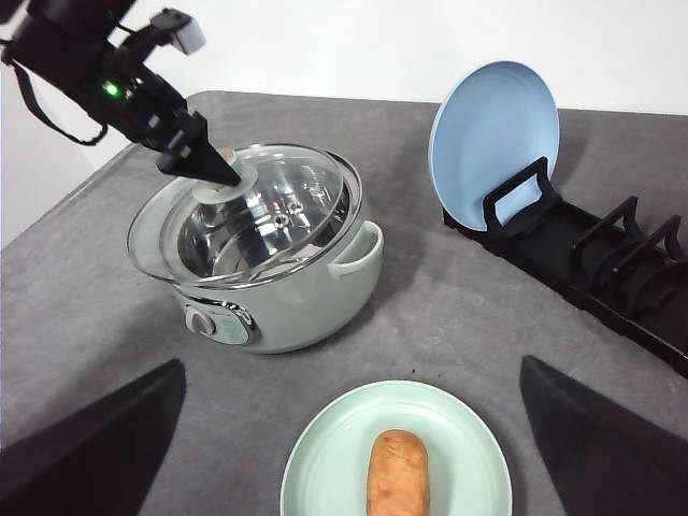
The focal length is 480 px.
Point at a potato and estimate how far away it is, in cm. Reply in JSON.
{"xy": [398, 471], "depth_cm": 40.0}
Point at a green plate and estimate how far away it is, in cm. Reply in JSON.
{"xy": [324, 473], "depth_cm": 45.9}
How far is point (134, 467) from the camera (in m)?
0.097
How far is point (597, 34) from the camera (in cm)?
70.0
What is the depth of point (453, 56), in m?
0.820
